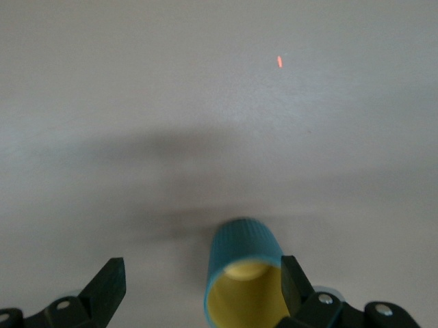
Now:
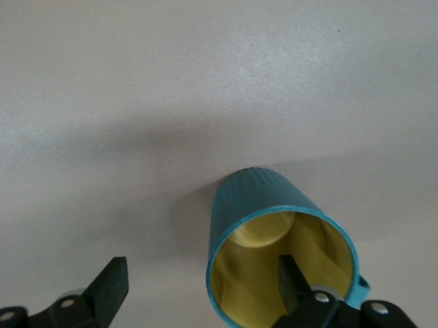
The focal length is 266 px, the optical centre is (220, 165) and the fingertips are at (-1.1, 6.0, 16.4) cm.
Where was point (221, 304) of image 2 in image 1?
[215, 321]
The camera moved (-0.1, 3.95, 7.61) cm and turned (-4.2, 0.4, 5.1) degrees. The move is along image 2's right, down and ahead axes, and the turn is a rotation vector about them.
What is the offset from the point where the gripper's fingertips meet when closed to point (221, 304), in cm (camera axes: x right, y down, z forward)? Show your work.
Match in image 1: (215, 321)
Lens distortion: small
Without the rotation = (215, 321) rotated by (4.2, -0.4, -5.1) degrees = (226, 296)
Parallax in y = 296 − 304 = -8 px, too small to triangulate
Depth ≈ 15.6 cm
Right of the camera ≈ 0.0 cm
Down from the camera ≈ 8.3 cm
Offset = (right, down, depth) − fingertips = (0.0, 8.3, 15.6) − (-1.1, 6.0, 16.4) = (1.1, 2.3, -0.8) cm
Would the fingertips close on that exact spot? no
